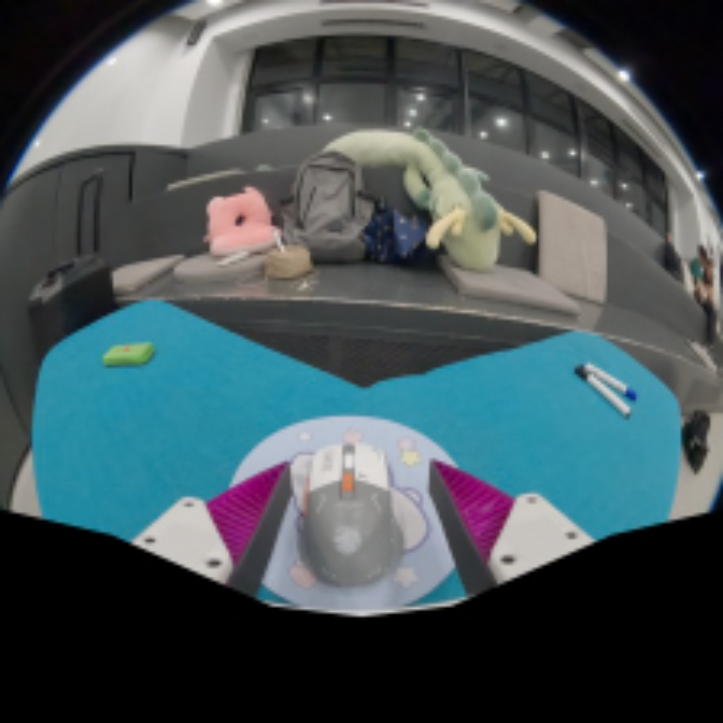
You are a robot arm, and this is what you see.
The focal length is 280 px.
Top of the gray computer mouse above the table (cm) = 4.5
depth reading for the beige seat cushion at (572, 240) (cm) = 94.1
